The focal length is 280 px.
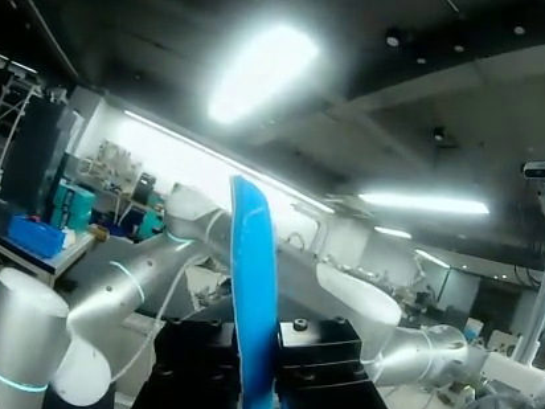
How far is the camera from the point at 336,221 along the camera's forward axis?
5844 millimetres

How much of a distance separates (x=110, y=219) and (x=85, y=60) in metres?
2.839

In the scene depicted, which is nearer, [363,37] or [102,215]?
[363,37]

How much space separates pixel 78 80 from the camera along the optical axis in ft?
12.453

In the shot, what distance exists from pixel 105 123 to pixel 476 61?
5.497 m

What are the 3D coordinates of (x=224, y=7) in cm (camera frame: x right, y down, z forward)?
(-41.7, -175.4, 201.6)

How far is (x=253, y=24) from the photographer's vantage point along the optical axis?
214.7 centimetres

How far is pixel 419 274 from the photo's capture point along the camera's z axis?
17.259 ft

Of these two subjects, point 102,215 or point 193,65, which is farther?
point 102,215

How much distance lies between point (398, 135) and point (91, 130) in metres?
5.072

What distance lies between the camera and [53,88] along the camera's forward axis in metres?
3.536

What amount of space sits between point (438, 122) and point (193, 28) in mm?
2769

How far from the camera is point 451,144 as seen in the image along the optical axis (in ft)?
8.609

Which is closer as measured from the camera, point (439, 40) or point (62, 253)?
point (62, 253)

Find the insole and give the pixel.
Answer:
(251, 299)

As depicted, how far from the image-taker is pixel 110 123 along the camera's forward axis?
446.1cm

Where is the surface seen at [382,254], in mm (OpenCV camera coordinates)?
(2374, 1094, 5631)

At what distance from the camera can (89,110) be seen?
4.203 m
